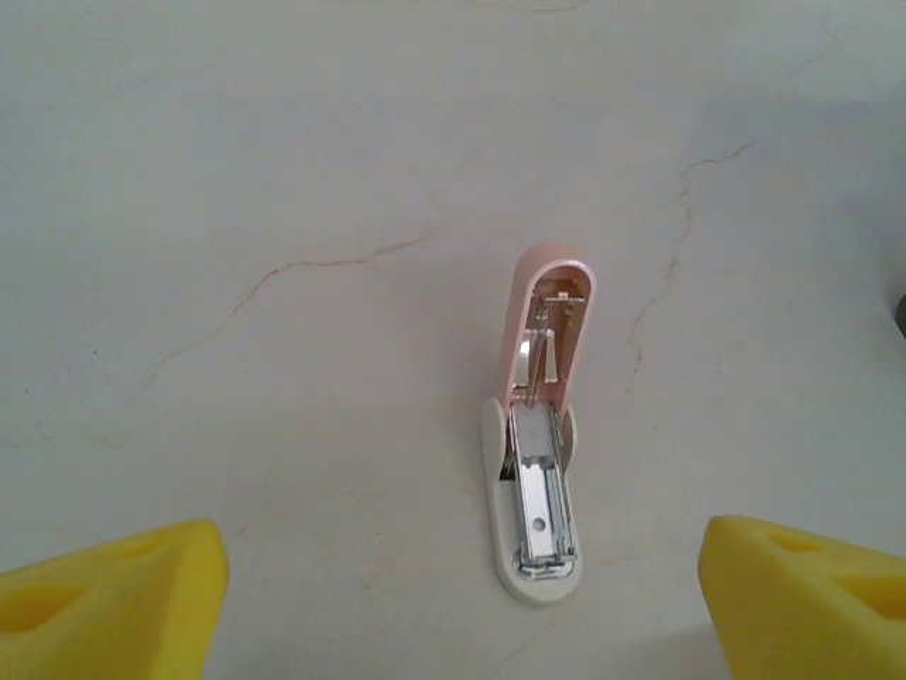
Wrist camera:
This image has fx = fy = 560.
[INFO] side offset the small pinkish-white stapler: 2.3 cm right
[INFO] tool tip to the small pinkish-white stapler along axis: 8.8 cm
